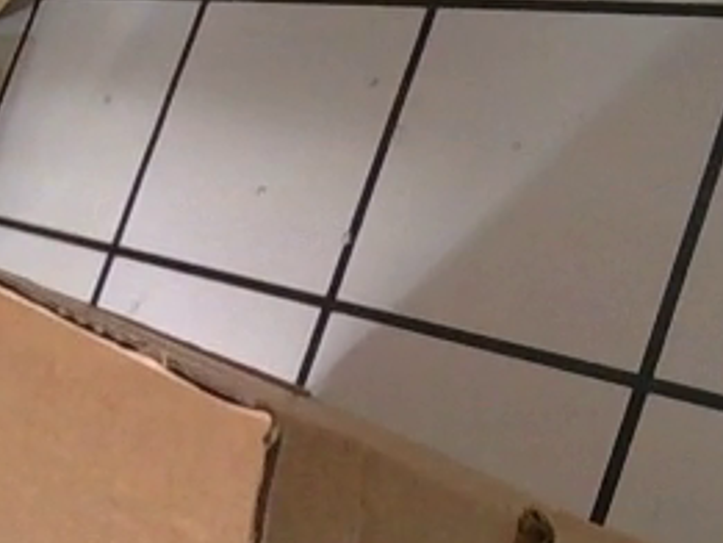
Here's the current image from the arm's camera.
### In this picture, how far from the camera is point (x=389, y=175)? Use a full sentence.
Seen from the camera, point (x=389, y=175) lies at a depth of 338 mm.

### Of point (x=142, y=148) and point (x=691, y=120), which is a longer way from the camera? Use a full sentence.
Of point (x=142, y=148) and point (x=691, y=120), the one farther from the camera is point (x=142, y=148).

### Can you tell how far point (x=500, y=380) is from the camera? Use a full sentence.
The picture puts point (x=500, y=380) at a depth of 297 mm.

### Estimate how far from the lens point (x=319, y=175) is. Use a full sentence.
Along the camera's viewing axis, point (x=319, y=175) is 353 mm out.

### Camera distance of point (x=283, y=225)? Use a full sentence.
The range from the camera to point (x=283, y=225) is 354 mm.

### If you measured straight from point (x=283, y=225) to point (x=389, y=175) with a ruler, what would you get? Use a full sentence.
Going straight from point (x=283, y=225) to point (x=389, y=175) covers 39 mm.

